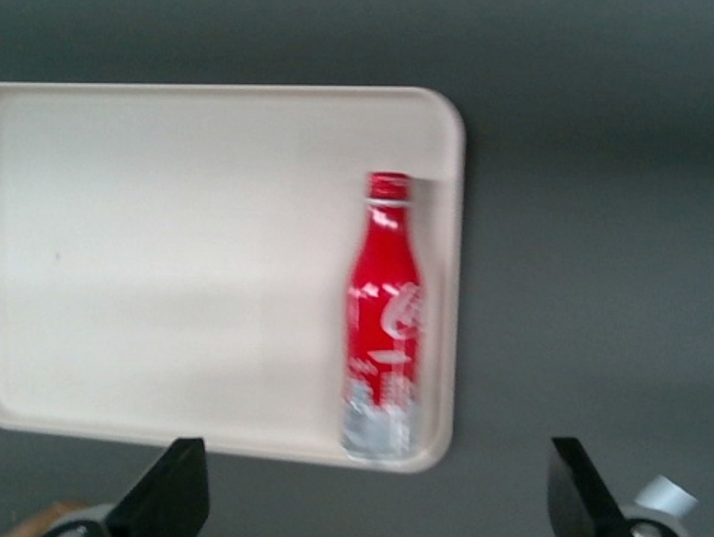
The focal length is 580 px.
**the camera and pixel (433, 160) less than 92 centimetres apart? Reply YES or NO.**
YES

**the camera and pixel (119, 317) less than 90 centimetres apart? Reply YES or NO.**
YES

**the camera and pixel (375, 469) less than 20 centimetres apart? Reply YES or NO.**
NO

